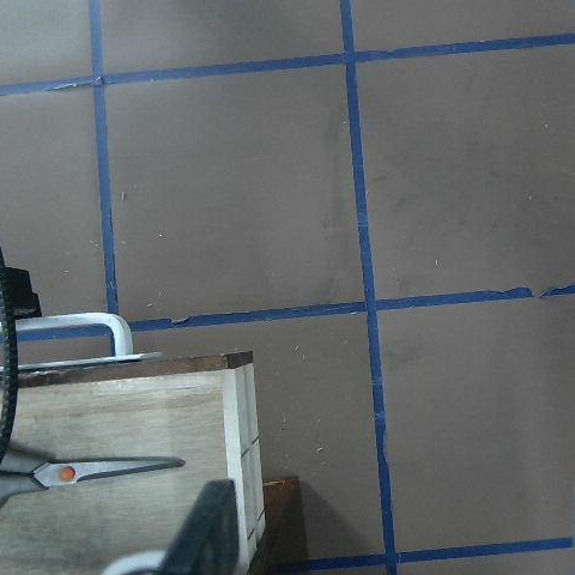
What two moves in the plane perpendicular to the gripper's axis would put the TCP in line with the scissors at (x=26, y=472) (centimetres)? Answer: Move 25.0 cm left and 9.6 cm down.
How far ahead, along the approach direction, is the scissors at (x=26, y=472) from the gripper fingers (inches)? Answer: 8.7 in.
